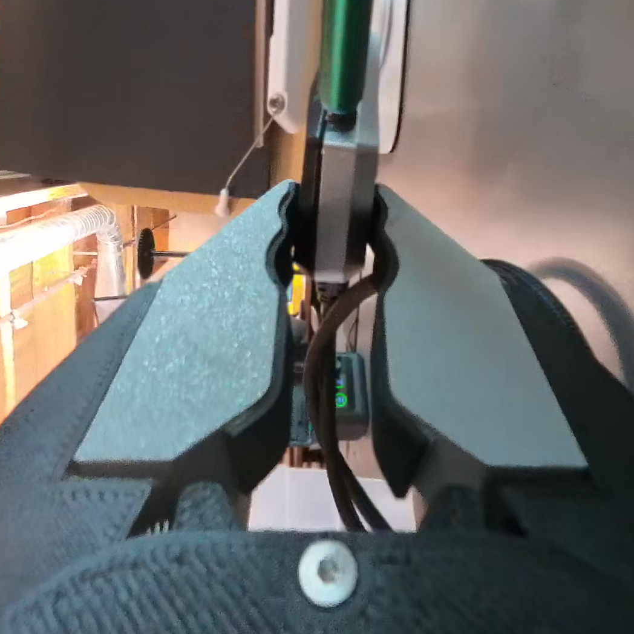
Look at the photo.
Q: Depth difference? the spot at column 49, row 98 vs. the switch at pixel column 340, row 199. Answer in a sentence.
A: The distance from the camera to the spot at column 49, row 98 minus the distance to the switch at pixel column 340, row 199 comes out to 32.7 cm.
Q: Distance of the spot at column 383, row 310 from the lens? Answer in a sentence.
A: The spot at column 383, row 310 has a depth from the camera of 8.8 cm.
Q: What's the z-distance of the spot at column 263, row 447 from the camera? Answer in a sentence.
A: The camera is separated from the spot at column 263, row 447 by 7.8 cm.
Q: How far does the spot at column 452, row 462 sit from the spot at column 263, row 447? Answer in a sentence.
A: The 3D distance between the spot at column 263, row 447 and the spot at column 452, row 462 comes to 2.7 cm.
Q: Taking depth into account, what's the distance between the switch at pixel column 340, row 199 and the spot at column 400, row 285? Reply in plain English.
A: Straight-line distance, the switch at pixel column 340, row 199 to the spot at column 400, row 285: 2.7 cm.
